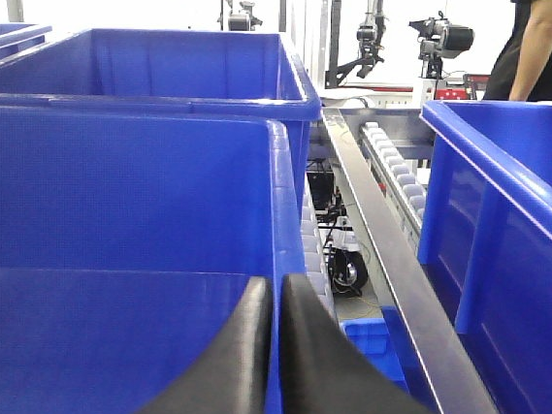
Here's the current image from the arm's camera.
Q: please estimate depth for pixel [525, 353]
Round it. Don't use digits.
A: Thirty-one centimetres
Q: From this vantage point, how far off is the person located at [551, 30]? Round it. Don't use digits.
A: One hundred thirty-three centimetres
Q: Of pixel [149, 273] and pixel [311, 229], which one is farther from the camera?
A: Pixel [311, 229]
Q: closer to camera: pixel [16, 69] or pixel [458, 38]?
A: Pixel [16, 69]
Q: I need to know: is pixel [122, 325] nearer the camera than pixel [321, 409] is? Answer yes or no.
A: No
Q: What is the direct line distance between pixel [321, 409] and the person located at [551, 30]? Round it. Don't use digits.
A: One hundred fifty-seven centimetres
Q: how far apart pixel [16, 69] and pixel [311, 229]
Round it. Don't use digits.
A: Thirty-nine centimetres
